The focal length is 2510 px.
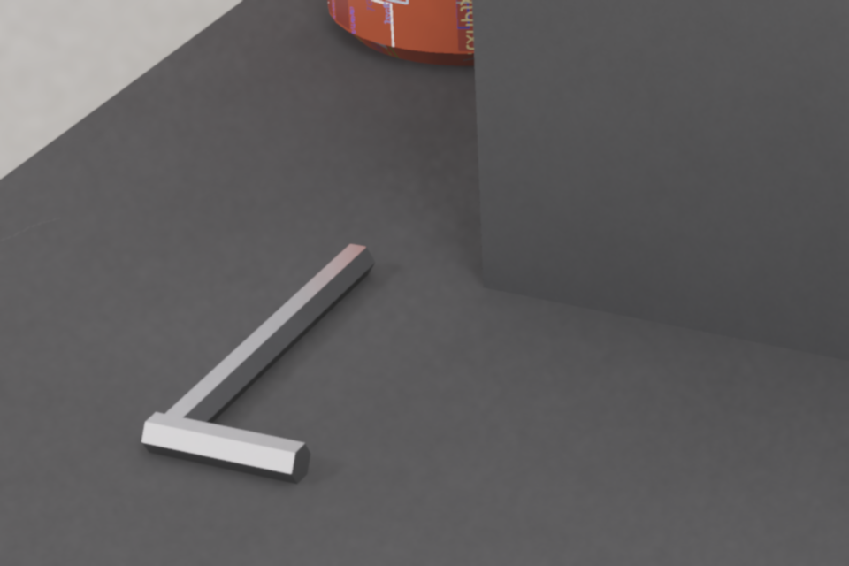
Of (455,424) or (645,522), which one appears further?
(455,424)

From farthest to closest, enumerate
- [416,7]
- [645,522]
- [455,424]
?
[416,7], [455,424], [645,522]

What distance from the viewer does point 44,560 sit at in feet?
1.520

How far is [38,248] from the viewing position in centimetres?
58.2

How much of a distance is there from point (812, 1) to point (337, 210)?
14.8 centimetres

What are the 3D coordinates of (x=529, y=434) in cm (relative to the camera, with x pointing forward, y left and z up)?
(49.6, -2.1, -3.0)

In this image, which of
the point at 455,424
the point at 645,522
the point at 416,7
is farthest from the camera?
the point at 416,7

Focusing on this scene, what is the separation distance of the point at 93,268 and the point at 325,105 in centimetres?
10.2

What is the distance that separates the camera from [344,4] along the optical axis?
0.678 meters

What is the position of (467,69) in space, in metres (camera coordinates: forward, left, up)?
(0.668, -0.011, 0.057)

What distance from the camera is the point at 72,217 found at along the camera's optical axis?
0.596 metres

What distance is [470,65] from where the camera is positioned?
670 mm

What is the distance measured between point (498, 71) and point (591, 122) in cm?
2.3

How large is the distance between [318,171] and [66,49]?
2.356 ft

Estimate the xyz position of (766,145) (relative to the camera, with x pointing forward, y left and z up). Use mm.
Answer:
(504, -69, 28)

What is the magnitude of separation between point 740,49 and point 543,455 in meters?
0.089

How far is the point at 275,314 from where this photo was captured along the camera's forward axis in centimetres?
53.2

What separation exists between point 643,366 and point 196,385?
0.092m

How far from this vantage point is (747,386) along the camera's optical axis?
509mm

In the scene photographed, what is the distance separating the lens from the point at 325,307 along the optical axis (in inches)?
21.27

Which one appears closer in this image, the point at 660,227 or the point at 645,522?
the point at 645,522

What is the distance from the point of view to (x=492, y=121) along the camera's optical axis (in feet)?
1.751
